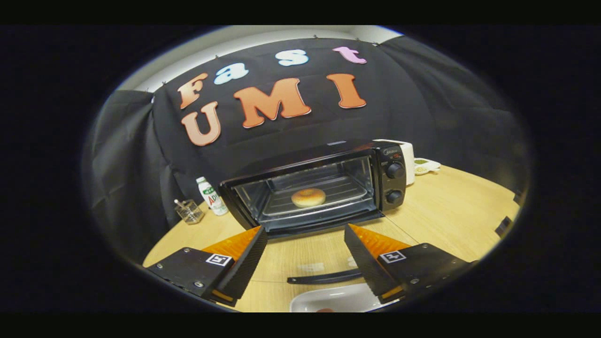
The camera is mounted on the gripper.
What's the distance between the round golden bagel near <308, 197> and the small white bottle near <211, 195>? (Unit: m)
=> roughly 0.401 metres
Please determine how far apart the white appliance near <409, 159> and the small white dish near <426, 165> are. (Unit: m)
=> Best guess: 0.194 metres.
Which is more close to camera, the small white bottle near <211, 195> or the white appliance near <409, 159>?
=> The white appliance is closest.
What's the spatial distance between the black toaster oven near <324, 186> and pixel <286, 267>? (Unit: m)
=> 0.262 metres or so.
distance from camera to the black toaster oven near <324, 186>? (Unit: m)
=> About 0.414 metres from the camera.
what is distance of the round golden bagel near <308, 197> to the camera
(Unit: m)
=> Around 0.323 metres.
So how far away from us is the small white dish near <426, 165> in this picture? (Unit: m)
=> It's 0.455 metres away.
